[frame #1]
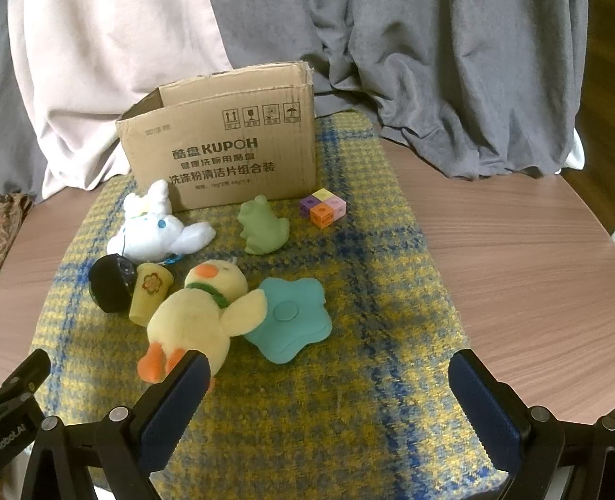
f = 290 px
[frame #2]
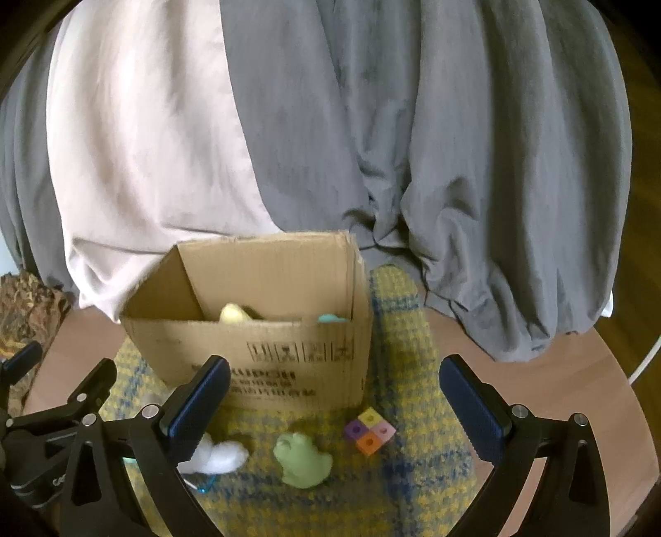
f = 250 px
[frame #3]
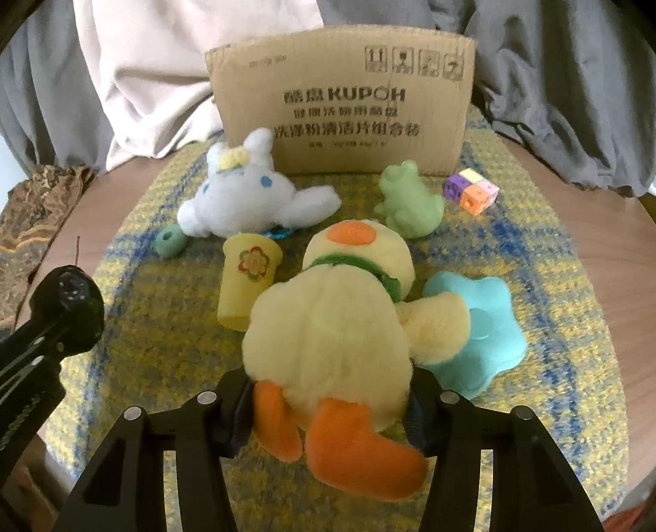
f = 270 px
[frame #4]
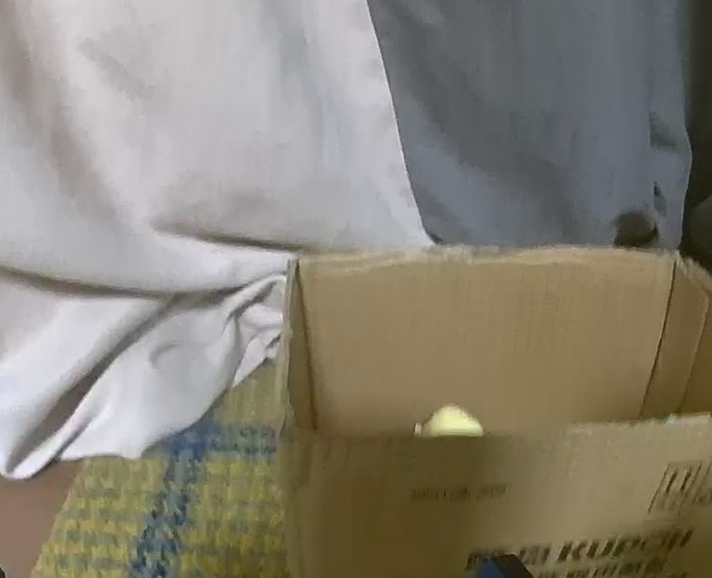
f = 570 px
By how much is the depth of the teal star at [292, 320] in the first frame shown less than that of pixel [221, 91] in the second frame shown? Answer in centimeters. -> 6.9 cm.
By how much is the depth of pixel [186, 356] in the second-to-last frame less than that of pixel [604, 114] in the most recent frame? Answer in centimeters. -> 19.1 cm.
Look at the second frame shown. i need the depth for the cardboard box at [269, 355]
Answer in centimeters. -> 19.1 cm.
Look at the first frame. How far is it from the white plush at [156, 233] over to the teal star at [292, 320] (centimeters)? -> 17.7 cm.
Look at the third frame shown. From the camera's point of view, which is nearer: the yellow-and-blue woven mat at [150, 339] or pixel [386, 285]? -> Pixel [386, 285].
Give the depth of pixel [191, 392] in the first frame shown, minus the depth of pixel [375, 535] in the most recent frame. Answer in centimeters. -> -9.9 cm.
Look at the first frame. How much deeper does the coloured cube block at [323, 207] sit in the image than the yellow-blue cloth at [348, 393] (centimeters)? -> 12.4 cm.
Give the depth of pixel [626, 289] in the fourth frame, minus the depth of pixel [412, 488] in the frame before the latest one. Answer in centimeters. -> 25.9 cm.
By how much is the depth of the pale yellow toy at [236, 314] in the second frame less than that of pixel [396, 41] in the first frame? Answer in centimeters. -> 8.8 cm.
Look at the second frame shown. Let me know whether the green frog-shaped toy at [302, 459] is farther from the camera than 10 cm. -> Yep.
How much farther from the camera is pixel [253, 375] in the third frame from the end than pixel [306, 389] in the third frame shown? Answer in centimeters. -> 13.2 cm.
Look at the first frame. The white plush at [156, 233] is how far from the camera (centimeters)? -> 28.2 cm.
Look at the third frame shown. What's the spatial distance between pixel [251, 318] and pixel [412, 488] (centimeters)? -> 8.2 cm.
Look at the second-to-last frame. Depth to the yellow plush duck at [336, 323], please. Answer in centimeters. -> 8.5 cm.
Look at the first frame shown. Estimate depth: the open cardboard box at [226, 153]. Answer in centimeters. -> 30.9 cm.
